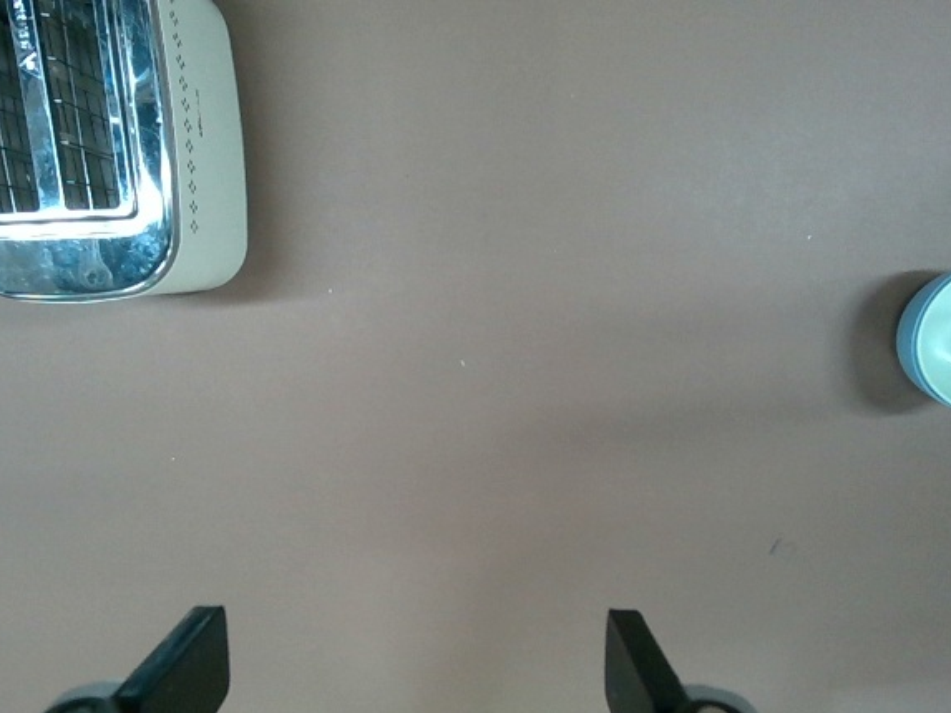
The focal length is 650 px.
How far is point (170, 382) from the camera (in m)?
0.61
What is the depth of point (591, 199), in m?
0.58
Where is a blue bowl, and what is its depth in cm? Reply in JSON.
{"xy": [940, 330], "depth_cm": 56.3}
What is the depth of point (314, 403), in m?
0.61
